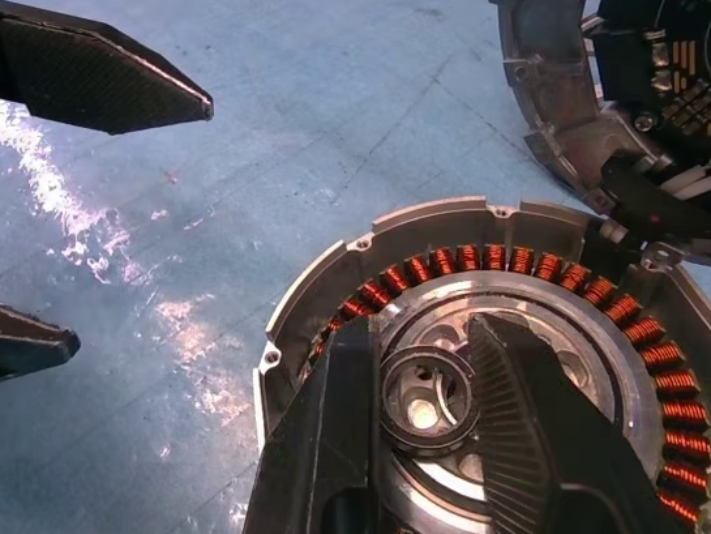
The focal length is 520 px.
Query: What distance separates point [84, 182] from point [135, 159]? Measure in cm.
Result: 2.0 cm
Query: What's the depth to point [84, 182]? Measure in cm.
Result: 19.7 cm
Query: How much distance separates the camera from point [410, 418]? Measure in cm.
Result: 10.6 cm
